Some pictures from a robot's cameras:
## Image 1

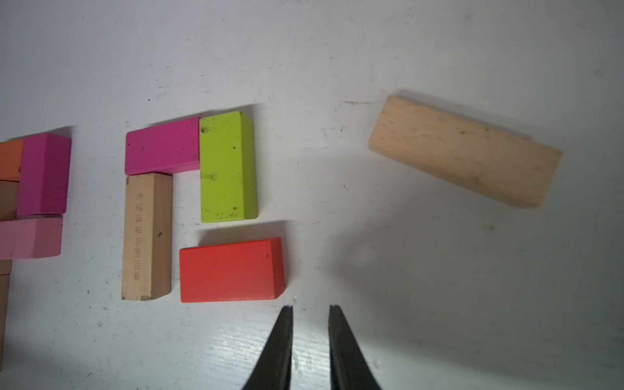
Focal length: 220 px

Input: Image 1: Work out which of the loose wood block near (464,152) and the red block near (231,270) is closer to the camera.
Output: the loose wood block
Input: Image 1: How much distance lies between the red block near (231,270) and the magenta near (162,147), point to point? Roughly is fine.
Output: about 88 mm
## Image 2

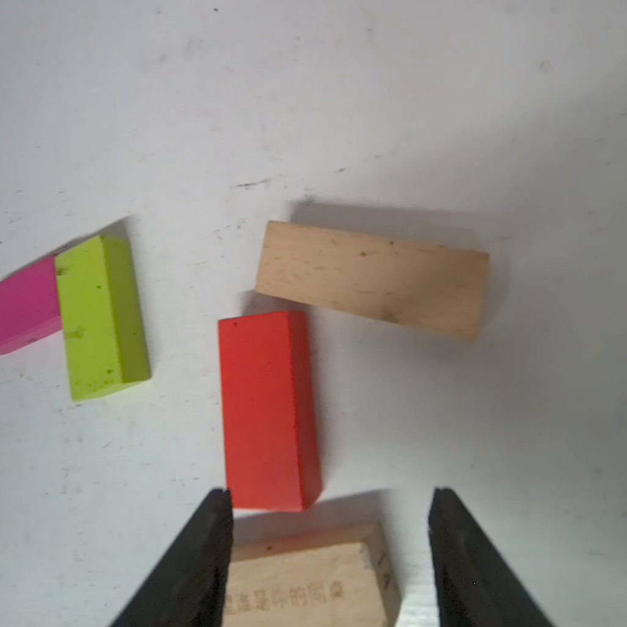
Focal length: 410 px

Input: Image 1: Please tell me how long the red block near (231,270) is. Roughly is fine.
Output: about 63 mm
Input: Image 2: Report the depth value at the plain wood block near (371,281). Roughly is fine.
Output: about 130 mm
